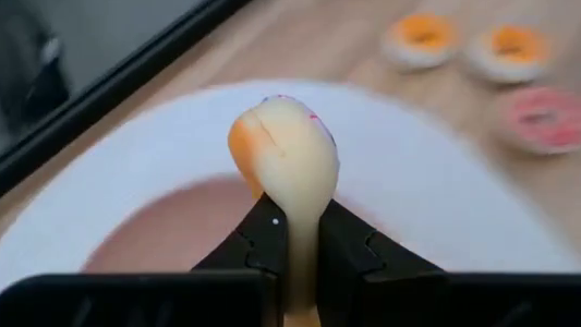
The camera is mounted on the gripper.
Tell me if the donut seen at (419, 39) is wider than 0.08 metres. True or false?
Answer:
false
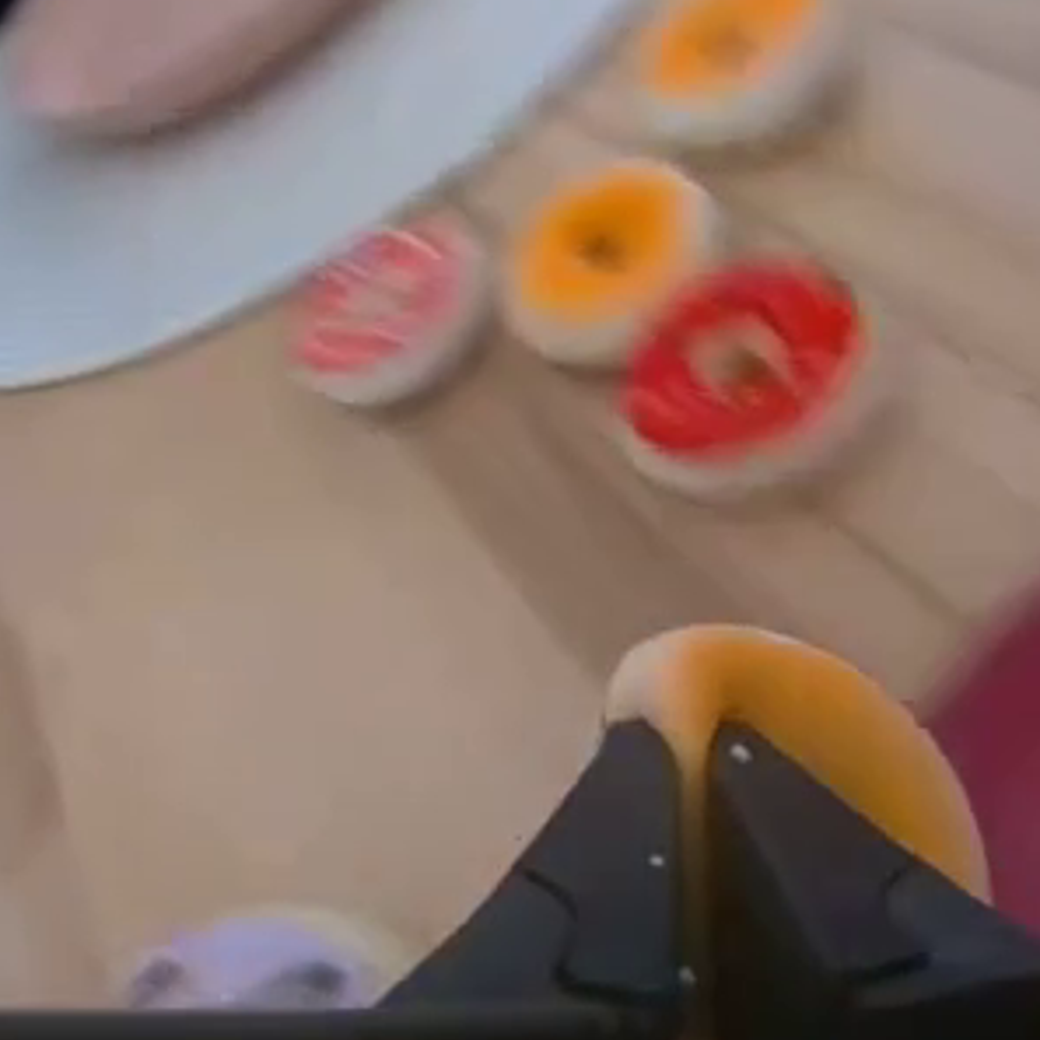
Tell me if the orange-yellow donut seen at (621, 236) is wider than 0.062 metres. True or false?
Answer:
false
